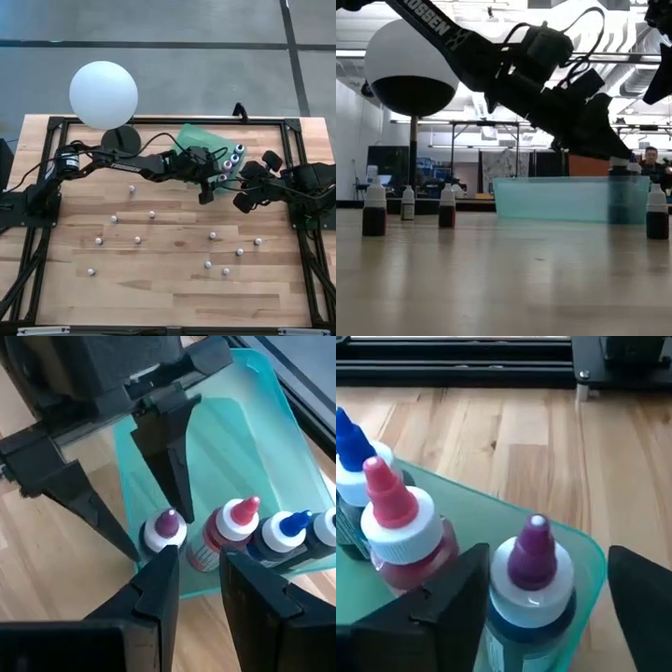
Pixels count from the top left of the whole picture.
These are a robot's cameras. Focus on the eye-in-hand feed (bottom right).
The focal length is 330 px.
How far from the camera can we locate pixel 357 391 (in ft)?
1.239

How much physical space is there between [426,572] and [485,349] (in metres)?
0.332

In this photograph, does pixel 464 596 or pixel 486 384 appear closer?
pixel 464 596

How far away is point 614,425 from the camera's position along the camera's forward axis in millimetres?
315

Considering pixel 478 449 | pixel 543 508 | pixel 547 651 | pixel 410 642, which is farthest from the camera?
pixel 478 449

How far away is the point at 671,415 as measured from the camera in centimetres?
32.1

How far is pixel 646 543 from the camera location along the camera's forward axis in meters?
0.224

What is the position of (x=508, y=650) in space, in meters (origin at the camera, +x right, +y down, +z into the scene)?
(0.002, 0.053, 0.120)

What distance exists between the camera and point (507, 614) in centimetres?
10.4

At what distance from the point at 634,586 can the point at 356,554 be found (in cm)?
19.1

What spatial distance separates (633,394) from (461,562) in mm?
329

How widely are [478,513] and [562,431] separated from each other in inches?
4.90

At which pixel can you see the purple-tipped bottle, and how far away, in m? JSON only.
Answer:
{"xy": [528, 572], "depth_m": 0.094}

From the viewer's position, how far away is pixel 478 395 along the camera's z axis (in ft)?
1.187

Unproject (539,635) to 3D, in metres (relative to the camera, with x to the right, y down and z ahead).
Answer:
(0.012, 0.043, 0.107)

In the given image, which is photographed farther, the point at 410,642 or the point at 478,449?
the point at 478,449

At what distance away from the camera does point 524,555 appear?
91 mm

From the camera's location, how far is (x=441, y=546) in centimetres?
13.2
